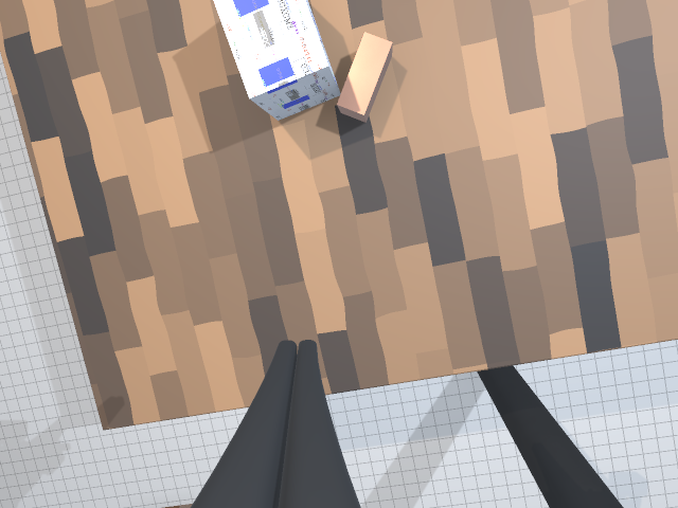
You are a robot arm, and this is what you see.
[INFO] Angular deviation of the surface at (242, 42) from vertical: 90°
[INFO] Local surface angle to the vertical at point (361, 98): 90°
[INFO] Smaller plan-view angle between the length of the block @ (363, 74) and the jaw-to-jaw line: 68°
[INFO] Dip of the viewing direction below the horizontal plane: 81°
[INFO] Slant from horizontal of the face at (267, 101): 90°
